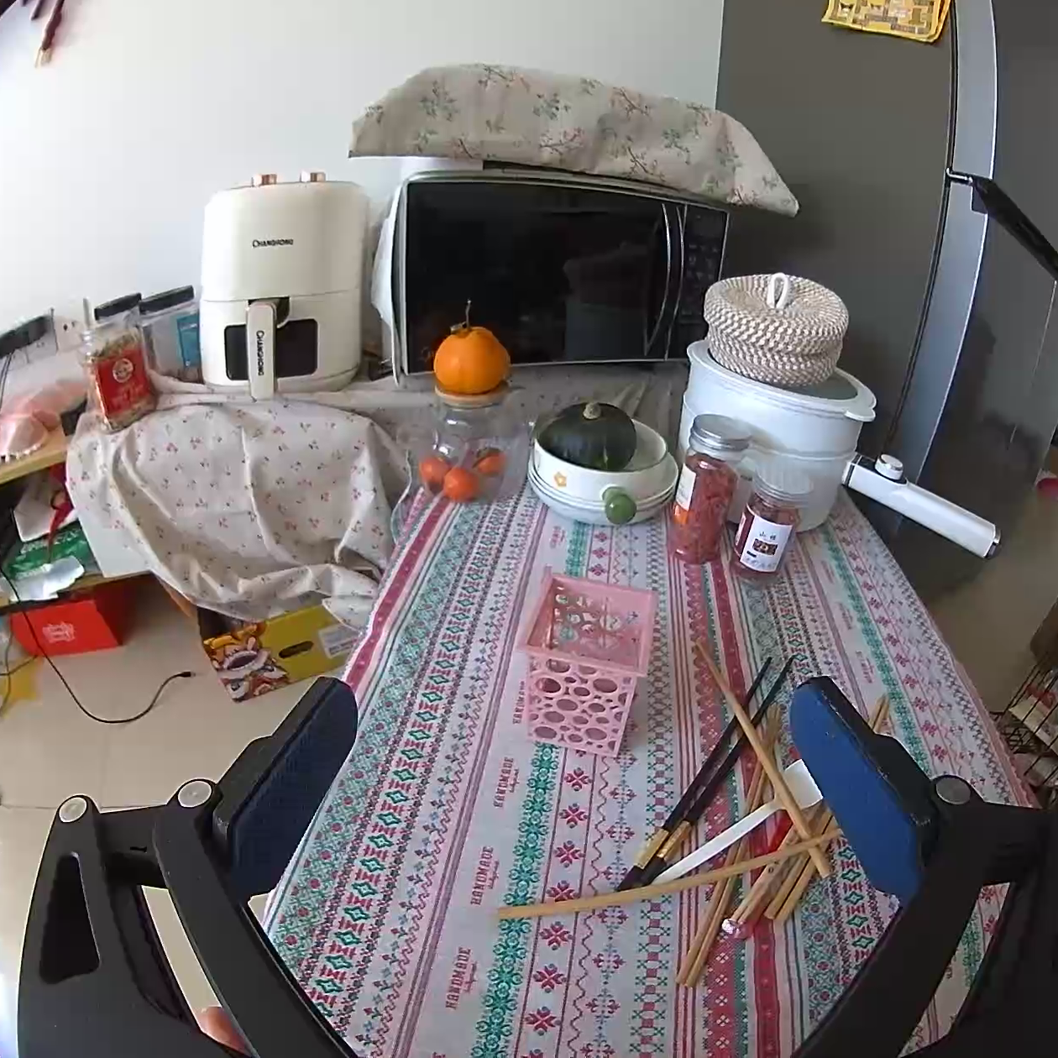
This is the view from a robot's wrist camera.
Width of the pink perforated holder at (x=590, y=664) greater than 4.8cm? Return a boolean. true
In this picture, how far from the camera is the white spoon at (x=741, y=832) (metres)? 0.294m
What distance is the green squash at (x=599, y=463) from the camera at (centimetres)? 55.5cm
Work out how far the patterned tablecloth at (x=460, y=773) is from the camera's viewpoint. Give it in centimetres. 32.3cm
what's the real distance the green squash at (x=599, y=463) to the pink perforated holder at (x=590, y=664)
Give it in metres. 0.303m
